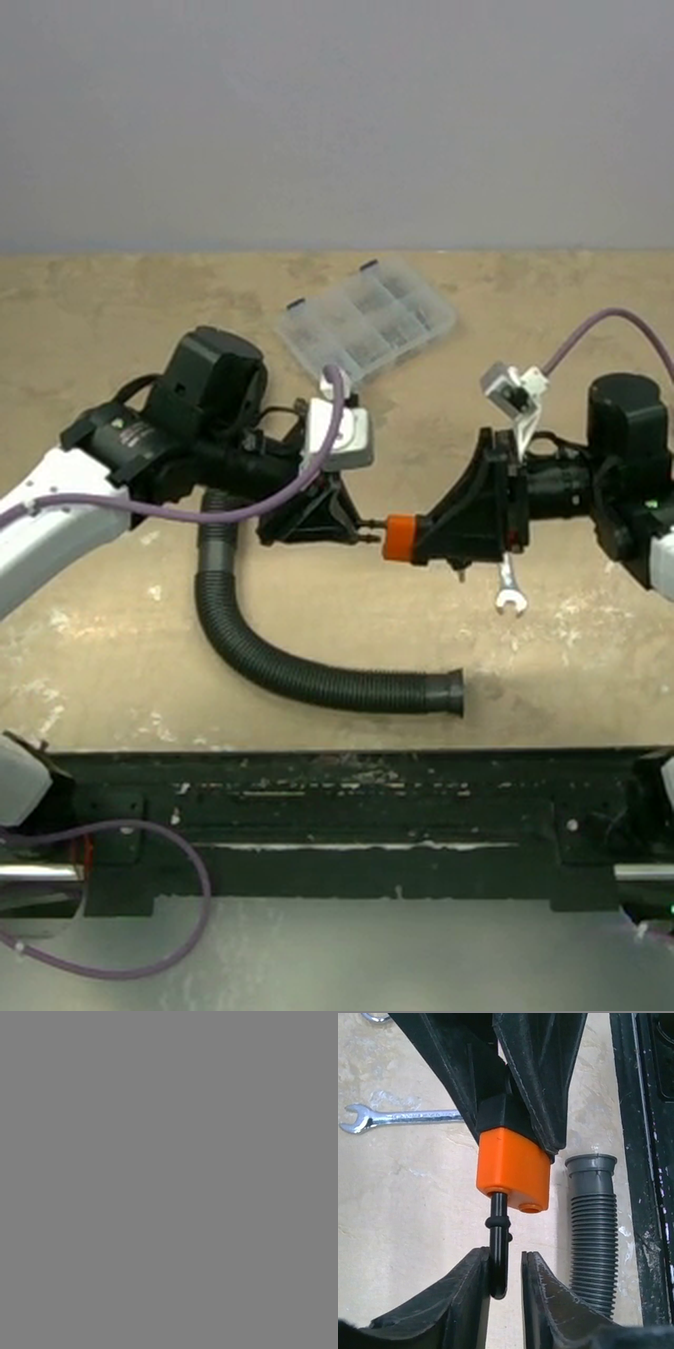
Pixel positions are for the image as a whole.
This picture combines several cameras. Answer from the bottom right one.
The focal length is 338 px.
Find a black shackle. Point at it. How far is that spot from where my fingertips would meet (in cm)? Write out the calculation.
Where the fingertips would meet: at (506, 1257), depth ≈ 14.8 cm
Black shackle: at (498, 1247), depth ≈ 13.6 cm
Forward = object depth - fingertip depth = 13.6 - 14.8 = -1.2 cm
Right of the fingertips ≈ -0.3 cm
Down from the fingertips ≈ -0.6 cm
Distance = sqrt(forward^2 + right^2 + down^2) = sqrt((-1.2)^2 + (-0.3)^2 + (-0.6)^2) = 1.4 cm
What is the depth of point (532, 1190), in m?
0.147
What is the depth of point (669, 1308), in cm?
35.5
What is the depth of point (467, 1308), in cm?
9.3
